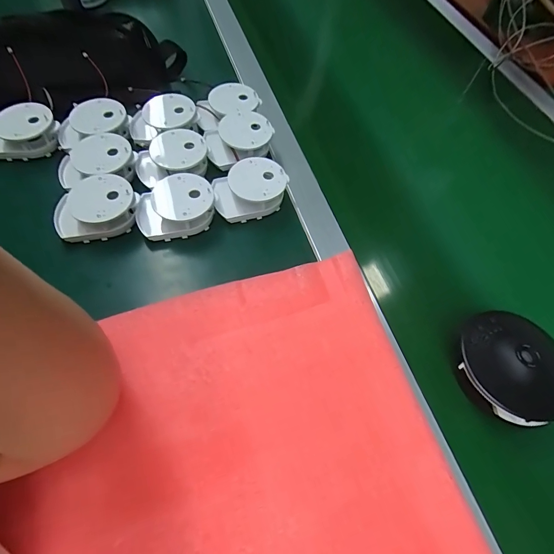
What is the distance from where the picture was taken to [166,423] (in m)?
0.281

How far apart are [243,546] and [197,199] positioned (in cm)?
29.6

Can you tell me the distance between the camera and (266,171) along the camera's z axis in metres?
0.389

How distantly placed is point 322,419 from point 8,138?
0.450m

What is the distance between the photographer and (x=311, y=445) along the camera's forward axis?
0.275 meters

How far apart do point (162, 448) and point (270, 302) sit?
0.488 feet

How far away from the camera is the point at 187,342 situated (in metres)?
0.312

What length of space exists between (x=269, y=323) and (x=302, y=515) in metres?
0.148

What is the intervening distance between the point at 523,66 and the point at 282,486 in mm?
734

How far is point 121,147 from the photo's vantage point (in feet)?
1.307

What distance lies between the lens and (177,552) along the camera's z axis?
23.9cm

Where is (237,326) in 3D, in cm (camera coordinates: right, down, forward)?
(-3.6, 4.5, 32.3)

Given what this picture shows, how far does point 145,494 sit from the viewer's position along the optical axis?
0.839ft

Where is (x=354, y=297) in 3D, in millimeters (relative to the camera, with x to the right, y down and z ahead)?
(73, 19, 335)

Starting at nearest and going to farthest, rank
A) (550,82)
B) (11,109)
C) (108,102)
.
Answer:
(11,109), (108,102), (550,82)

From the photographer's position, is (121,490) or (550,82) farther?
(550,82)

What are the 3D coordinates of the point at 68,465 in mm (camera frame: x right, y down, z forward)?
(-150, 136, 257)

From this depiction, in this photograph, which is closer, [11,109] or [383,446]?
[383,446]

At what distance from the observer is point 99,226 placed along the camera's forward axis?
0.351 meters

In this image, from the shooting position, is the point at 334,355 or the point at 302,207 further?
the point at 302,207

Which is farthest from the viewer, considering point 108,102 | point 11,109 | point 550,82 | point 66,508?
point 550,82

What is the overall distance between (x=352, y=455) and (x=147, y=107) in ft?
1.460

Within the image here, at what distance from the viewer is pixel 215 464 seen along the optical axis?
0.266 meters
